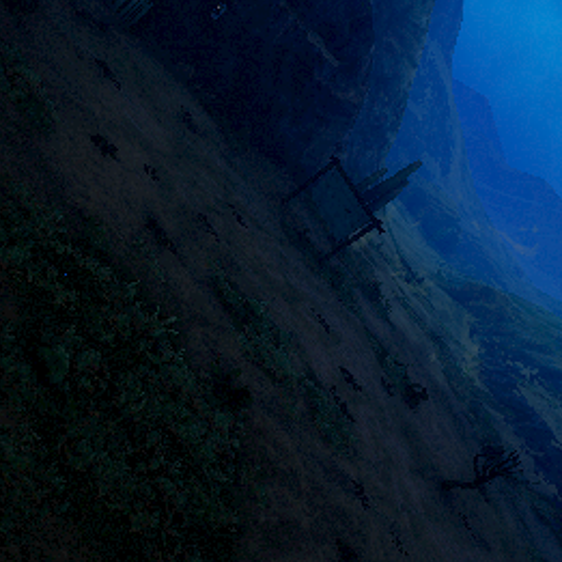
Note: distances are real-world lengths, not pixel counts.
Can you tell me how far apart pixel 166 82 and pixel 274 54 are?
615cm

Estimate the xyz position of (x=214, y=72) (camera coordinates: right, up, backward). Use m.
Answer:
(-2.20, 6.61, -21.96)

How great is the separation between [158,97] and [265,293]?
19.9 ft

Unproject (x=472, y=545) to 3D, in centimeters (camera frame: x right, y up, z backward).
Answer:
(411, -598, -1683)

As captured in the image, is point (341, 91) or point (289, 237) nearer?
point (289, 237)

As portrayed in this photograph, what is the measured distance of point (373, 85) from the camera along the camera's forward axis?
44.6 m

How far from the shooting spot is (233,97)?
890 inches

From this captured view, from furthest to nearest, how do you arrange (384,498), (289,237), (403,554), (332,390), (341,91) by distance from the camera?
1. (341,91)
2. (289,237)
3. (332,390)
4. (384,498)
5. (403,554)

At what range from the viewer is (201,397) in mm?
9241

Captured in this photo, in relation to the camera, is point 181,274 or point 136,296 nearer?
point 136,296

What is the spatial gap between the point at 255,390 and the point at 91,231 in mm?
3771

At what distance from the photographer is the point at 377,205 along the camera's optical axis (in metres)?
30.7

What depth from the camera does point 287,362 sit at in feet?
43.3

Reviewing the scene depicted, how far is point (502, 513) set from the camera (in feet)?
73.1

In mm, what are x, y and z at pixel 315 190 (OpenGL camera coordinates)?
(940, 2918, -23132)

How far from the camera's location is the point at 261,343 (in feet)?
41.8

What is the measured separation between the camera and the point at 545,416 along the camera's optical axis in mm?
36299

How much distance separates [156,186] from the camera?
13.1 m

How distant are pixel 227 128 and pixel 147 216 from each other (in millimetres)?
11210

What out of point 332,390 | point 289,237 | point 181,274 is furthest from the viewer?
point 289,237

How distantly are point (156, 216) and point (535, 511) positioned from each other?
2034 centimetres

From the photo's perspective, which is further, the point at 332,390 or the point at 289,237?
the point at 289,237

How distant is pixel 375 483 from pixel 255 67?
14.8 m
